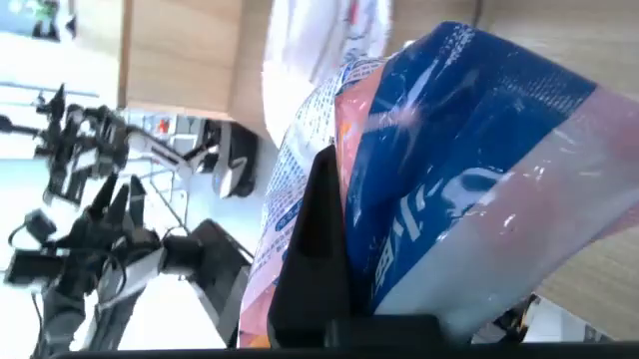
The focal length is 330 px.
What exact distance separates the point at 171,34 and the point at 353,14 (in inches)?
17.65

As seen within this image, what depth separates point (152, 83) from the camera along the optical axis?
0.751m

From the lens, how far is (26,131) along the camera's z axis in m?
1.365

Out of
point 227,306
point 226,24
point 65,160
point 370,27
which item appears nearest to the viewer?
point 370,27

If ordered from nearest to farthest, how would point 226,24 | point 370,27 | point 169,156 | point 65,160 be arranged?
point 370,27
point 226,24
point 65,160
point 169,156

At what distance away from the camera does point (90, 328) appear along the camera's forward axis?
59.1cm

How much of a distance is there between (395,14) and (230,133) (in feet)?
5.139

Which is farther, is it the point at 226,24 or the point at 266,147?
the point at 266,147

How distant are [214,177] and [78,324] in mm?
1535

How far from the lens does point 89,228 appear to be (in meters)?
0.554

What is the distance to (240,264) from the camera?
0.631m

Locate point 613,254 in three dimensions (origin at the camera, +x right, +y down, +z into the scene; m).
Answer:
(0.260, 0.068, 0.287)

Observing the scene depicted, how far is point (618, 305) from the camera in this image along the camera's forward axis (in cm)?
28.5

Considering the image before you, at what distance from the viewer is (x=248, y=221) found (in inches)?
84.41

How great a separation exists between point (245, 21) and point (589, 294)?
82.2cm

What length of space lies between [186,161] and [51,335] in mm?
1508

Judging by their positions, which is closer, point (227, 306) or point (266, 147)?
point (227, 306)

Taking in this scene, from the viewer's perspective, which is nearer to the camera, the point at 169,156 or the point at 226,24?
the point at 226,24

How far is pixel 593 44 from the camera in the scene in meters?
0.300

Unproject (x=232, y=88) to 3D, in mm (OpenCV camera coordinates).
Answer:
(-226, -233, 844)

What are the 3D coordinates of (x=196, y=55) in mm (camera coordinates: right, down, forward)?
(-296, -296, 783)

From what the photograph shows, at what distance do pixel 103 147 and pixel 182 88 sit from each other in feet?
2.969

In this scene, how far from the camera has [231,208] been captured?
233.0 cm
